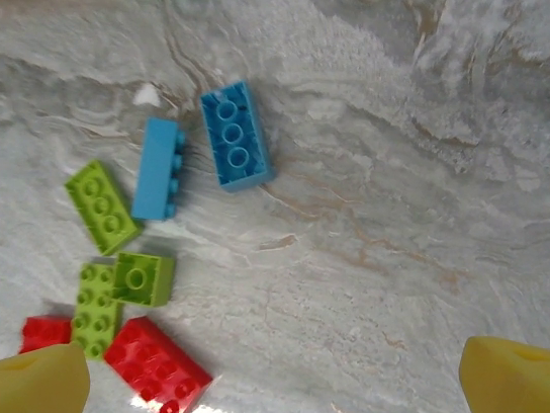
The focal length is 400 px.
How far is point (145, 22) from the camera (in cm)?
30.2
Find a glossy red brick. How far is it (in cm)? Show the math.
Pixel: (157, 369)
Opposite edges: (117, 334), (194, 404)
Size in the image = sqrt((194 - 117)^2 + (404 - 334)^2) = 104 px
True size ≈ 6.4 cm
Distance from the camera = focal length * true size / size in the image = 400 * 6.4 / 104 = 24.6 cm
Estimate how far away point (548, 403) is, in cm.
6.6
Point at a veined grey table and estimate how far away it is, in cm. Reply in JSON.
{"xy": [420, 222], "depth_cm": 23.3}
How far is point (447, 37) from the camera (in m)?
0.245
